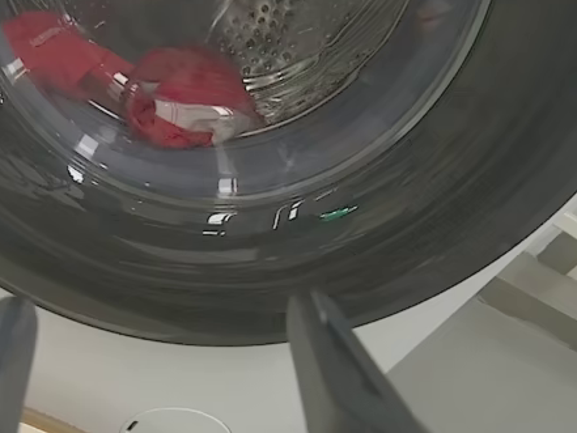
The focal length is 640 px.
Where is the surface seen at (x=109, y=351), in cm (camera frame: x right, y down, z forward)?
(-14.4, 11.1, 50.4)

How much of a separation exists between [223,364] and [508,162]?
0.866 feet

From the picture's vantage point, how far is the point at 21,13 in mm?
403

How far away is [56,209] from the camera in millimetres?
396

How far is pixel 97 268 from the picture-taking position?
414mm

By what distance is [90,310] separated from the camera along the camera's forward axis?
423 millimetres

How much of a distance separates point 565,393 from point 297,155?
111.5 centimetres

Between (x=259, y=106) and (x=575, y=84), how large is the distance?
0.209m

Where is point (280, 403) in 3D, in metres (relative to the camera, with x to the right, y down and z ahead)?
(-0.008, 0.160, 0.556)

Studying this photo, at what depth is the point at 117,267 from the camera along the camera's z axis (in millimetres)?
418

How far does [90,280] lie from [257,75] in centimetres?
19.5

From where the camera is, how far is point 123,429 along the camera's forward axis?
1.827 ft

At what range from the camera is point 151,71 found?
0.470m

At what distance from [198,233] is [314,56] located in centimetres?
15.0

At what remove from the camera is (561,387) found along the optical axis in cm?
137.7

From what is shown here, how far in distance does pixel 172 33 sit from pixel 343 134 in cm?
14.3

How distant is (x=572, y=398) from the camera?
1.367 meters

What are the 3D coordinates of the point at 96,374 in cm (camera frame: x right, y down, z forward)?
(-15.9, 13.4, 51.7)
